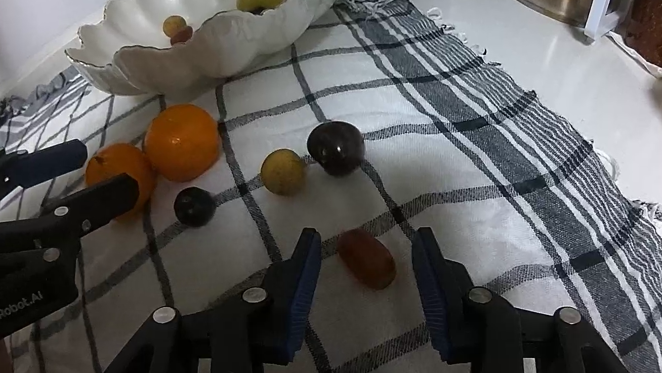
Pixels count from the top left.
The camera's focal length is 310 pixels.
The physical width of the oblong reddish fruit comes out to 18 mm.
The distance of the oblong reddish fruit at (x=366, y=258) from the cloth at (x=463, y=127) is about 104 mm.
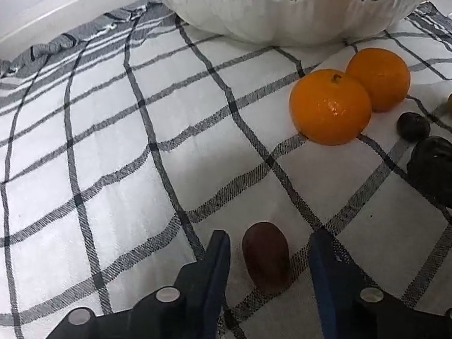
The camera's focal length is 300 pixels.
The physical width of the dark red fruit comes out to 19 mm.
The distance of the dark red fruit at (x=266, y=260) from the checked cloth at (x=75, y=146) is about 157 mm.
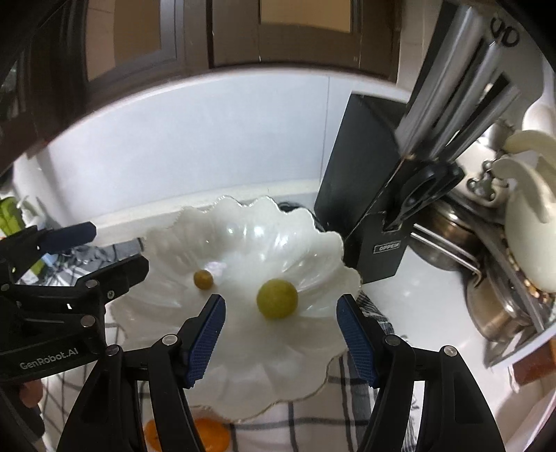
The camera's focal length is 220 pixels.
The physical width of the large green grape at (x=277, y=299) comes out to 48 mm.
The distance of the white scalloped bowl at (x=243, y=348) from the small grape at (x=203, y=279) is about 103 mm.
